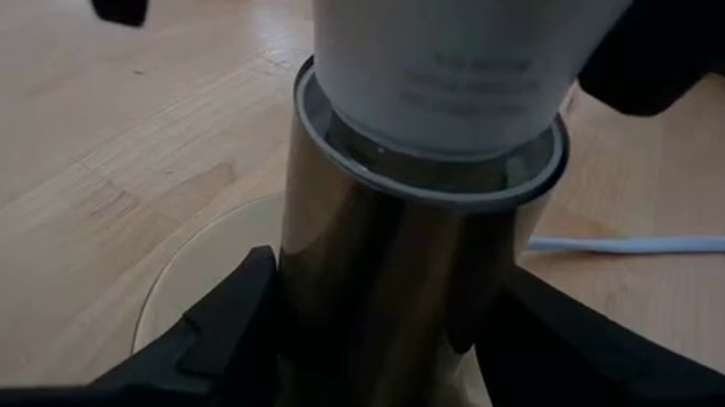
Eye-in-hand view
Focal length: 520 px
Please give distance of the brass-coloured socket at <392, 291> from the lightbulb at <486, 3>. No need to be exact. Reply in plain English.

Measured in 3D, the distance from the brass-coloured socket at <392, 291> to the lightbulb at <486, 3> is 4 centimetres.

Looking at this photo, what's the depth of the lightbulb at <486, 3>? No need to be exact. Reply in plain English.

The distance between the lens and the lightbulb at <486, 3> is 5 centimetres.

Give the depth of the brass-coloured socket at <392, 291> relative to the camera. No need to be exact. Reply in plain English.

Judging by eye, the brass-coloured socket at <392, 291> is 7 centimetres from the camera.

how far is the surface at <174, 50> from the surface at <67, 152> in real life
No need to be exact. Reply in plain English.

Between the surface at <67, 152> and the surface at <174, 50>, the distance is 8 centimetres.

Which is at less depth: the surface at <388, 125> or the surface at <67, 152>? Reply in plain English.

Between the surface at <388, 125> and the surface at <67, 152>, the lens is nearest to the surface at <388, 125>.

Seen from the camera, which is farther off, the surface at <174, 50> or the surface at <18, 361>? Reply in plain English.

Of the surface at <174, 50> and the surface at <18, 361>, the more distant from the viewpoint is the surface at <174, 50>.

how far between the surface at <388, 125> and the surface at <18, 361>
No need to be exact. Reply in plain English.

The distance separating the surface at <388, 125> and the surface at <18, 361> is roughly 11 centimetres.

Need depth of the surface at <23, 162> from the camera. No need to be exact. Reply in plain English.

The surface at <23, 162> is at a depth of 15 centimetres.

